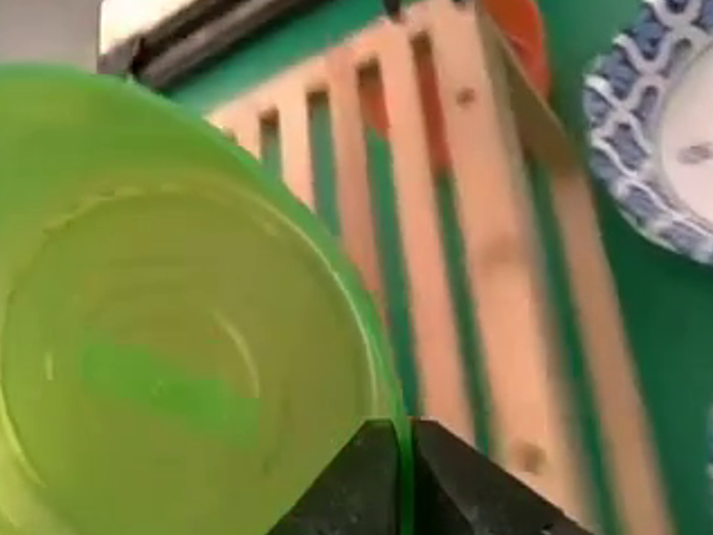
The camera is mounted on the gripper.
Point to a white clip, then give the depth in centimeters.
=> white clip not found
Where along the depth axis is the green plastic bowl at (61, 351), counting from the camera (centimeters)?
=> 15.5 cm
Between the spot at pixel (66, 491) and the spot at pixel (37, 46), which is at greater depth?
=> the spot at pixel (37, 46)
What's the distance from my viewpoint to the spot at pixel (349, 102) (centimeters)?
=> 31.9 cm
